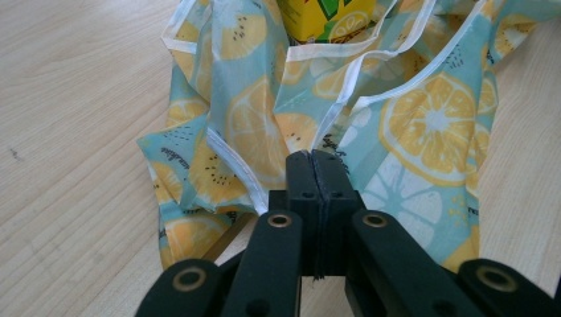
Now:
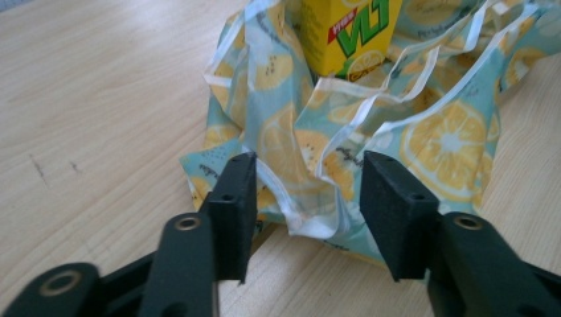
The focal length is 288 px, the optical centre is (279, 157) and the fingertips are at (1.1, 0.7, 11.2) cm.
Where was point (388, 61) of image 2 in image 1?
[374, 23]
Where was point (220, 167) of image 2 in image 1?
[185, 150]
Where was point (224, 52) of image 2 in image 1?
[187, 9]
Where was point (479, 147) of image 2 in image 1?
[469, 122]
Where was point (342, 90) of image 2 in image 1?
[321, 54]
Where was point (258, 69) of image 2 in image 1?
[224, 32]
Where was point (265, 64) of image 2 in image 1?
[232, 26]
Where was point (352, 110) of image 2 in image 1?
[339, 78]
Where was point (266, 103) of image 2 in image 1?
[234, 76]
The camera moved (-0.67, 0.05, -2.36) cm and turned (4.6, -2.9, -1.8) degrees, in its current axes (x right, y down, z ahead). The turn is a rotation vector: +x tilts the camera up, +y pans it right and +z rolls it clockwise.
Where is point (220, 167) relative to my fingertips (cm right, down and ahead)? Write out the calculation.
Same point in image 1: (185, 150)
Lens distortion: small
With the camera's turn undone = (185, 150) rotated by (-4.6, 2.9, 1.8) degrees = (201, 170)
Disparity in x = 201 - 220 = -19 px
Pixels from centre = 201 - 279 = -78 px
Depth = (focal length · move right - pixels from centre · move ahead) / disparity = (288 · (-0.67) - (-78) · (-2.36)) / (-19) = (-192.96 - 184.08) / (-19) = -377.04 / (-19) = 19.8 cm
Right of the camera = (x - centre x) · depth / focal length = (220 - 279) · 19.8 / 288 = -4.1 cm
Down from the camera = (y - centre y) · depth / focal length = (167 - 157) · 19.8 / 288 = 0.7 cm
Offset = (right, down, depth) - fingertips = (-4.1, 0.7, 19.8) - (1.1, 0.7, 11.2) = (-5.2, 0.0, 8.6) cm
If I closed now, would that point be between the fingertips? no
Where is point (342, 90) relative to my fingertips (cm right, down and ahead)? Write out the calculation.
Same point in image 1: (321, 54)
Lens distortion: small
With the camera's turn undone = (321, 54) rotated by (-4.6, 2.9, 1.8) degrees = (338, 80)
Disparity in y = 80 - 90 = -10 px
Pixels from centre = 80 - 157 = -77 px
Depth = (focal length · move down - pixels from centre · move ahead) / disparity = (288 · 0.05 - (-77) · (-2.36)) / (-10) = (14.4 - 181.72) / (-10) = -167.32 / (-10) = 16.7 cm
Right of the camera = (x - centre x) · depth / focal length = (342 - 279) · 16.7 / 288 = 3.7 cm
Down from the camera = (y - centre y) · depth / focal length = (90 - 157) · 16.7 / 288 = -3.9 cm
Offset = (right, down, depth) - fingertips = (3.7, -3.9, 16.7) - (1.1, 0.7, 11.2) = (2.6, -4.6, 5.5) cm
If I closed now, would that point be between the fingertips? no
